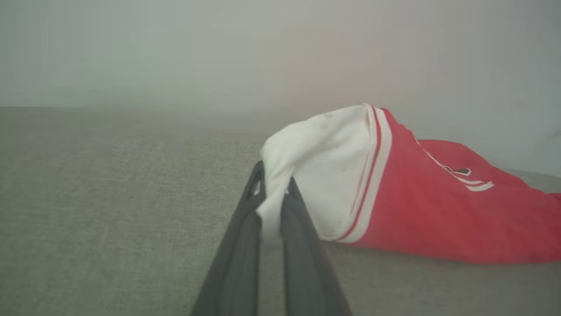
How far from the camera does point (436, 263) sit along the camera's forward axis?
182 millimetres

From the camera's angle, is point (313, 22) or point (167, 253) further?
point (313, 22)

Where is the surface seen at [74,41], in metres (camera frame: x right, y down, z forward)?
(-0.362, -0.194, 0.360)

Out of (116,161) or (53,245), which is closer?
(53,245)

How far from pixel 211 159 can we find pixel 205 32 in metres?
0.255

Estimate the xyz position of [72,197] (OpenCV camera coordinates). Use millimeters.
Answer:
(-160, 37, 159)

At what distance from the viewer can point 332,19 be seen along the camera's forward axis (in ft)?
1.095

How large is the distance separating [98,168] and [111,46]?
0.998ft

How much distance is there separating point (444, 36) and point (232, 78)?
1.220 feet

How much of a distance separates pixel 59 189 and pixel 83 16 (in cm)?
35.5

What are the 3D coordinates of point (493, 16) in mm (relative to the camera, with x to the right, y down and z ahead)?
(341, -212, 313)

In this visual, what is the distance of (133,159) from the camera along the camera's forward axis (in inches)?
7.89

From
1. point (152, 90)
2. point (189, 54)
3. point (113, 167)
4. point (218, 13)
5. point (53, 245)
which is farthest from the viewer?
point (152, 90)

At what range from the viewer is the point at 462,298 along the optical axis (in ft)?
0.537

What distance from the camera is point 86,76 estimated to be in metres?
0.382

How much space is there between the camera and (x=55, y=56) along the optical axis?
1.229 feet

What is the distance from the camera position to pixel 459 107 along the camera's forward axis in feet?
1.381

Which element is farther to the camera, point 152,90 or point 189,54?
point 152,90

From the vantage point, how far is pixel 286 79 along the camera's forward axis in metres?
0.403

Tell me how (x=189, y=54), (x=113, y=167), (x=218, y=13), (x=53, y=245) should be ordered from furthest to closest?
(x=189, y=54) → (x=218, y=13) → (x=113, y=167) → (x=53, y=245)

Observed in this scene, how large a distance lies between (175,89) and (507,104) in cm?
67.5

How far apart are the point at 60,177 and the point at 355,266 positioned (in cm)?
25.1

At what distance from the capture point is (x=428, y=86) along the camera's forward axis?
0.396 meters
